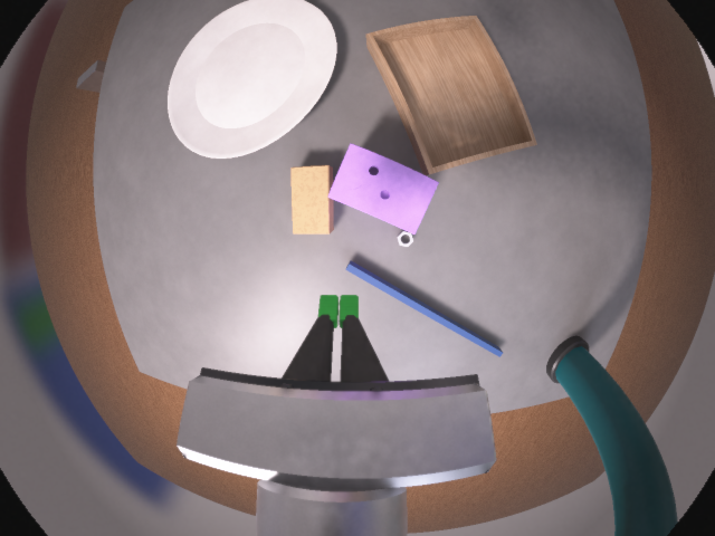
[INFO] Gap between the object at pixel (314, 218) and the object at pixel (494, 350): 4cm
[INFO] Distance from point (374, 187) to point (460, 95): 16cm
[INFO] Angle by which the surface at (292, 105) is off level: 23°
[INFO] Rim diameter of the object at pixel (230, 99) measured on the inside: 23cm
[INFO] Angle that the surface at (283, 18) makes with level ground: 22°
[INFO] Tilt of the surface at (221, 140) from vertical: 67°
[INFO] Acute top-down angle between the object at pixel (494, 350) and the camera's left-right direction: 30°
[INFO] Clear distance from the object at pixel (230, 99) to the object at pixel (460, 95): 3cm
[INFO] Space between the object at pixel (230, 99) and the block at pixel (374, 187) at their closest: 7cm
